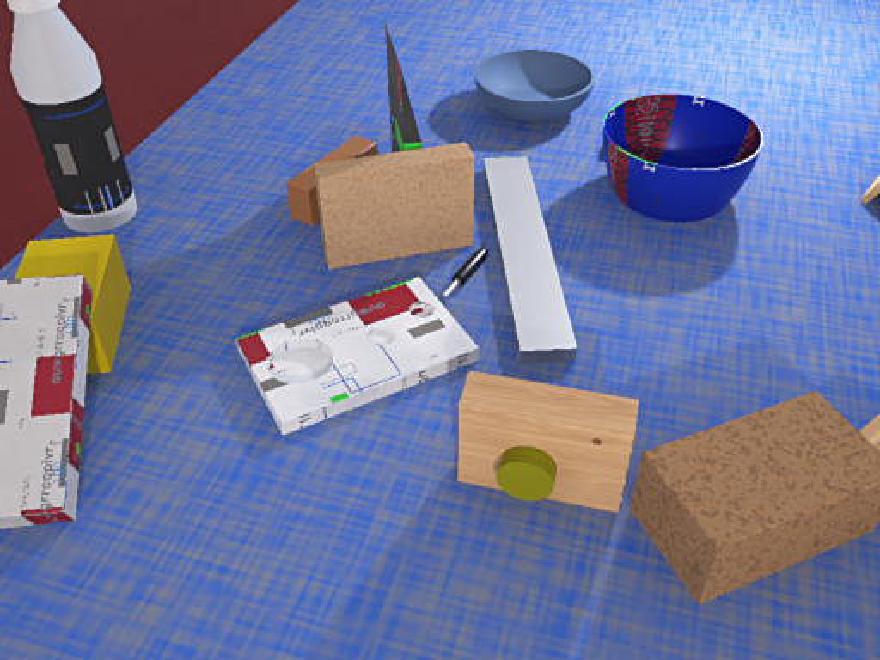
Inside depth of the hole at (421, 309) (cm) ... 0.5
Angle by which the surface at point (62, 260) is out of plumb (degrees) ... 90
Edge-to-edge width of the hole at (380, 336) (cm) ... 1.7
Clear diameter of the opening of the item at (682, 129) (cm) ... 11.0
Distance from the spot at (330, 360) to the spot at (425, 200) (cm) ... 12.9
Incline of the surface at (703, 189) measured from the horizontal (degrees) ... 79
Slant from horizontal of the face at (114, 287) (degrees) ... 90
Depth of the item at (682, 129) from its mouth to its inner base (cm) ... 4.5
